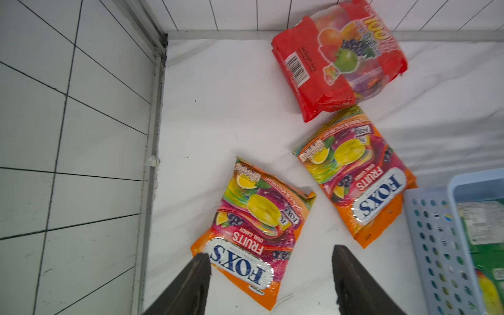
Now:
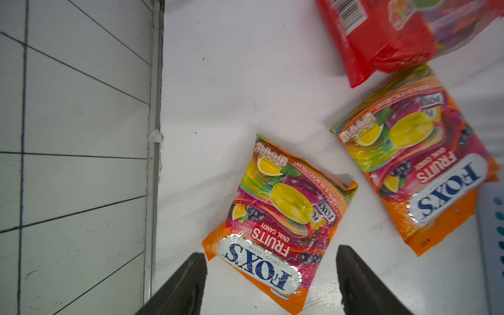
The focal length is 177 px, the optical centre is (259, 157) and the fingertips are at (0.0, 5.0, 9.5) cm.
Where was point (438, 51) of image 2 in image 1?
[357, 99]
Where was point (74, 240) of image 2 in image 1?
[78, 248]
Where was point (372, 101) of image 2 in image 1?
[321, 131]
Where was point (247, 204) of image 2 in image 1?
[228, 212]
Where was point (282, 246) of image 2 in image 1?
[257, 246]
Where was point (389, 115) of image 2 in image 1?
[333, 141]
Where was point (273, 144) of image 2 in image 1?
[249, 164]
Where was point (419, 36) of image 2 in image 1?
[344, 90]
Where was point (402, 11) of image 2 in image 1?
[332, 74]
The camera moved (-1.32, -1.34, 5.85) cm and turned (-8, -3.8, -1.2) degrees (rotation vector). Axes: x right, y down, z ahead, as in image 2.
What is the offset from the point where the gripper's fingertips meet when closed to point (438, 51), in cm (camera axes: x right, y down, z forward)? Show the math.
Match in image 1: (357, 99)
Lens distortion: small
With the camera's turn undone = (357, 99) rotated by (8, 3.8, 1.2) degrees = (381, 69)
Shift in x = 381 - 438 = -57 px
Pixels from centre = 381 - 259 = 122 px
Depth = (focal length * move right - pixels from centre * move ahead) / shift = (177 * (-1.32) - 122 * 5.85) / (-57) = (-233.64 - 713.7) / (-57) = -947.34 / (-57) = 16.6 cm
Right of the camera ≈ 16.8 cm
Down from the camera ≈ -9.4 cm
Offset = (right, down, depth) - fingertips = (16.8, -9.4, 16.6) - (0.0, 5.0, 9.5) = (16.8, -14.4, 7.1) cm
Would closing now pinch that exact spot? no
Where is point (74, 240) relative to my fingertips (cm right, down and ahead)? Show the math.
Match in image 1: (78, 248)
Lens distortion: small
With the camera's turn undone = (78, 248) rotated by (8, 3.8, 1.2) degrees = (108, 211)
Shift in x = 108 - 74 = 34 px
Pixels from centre = 108 - 259 = -151 px
Depth = (focal length * move right - pixels from centre * move ahead) / shift = (177 * (-1.32) - (-151) * 5.85) / 34 = (-233.64 - (-883.35)) / 34 = 649.71 / 34 = 19.1 cm
Right of the camera ≈ -20.0 cm
Down from the camera ≈ 8.3 cm
Offset = (right, down, depth) - fingertips = (-20.0, 8.3, 19.1) - (0.0, 5.0, 9.5) = (-20.0, 3.3, 9.6) cm
Would closing now pinch that exact spot? no
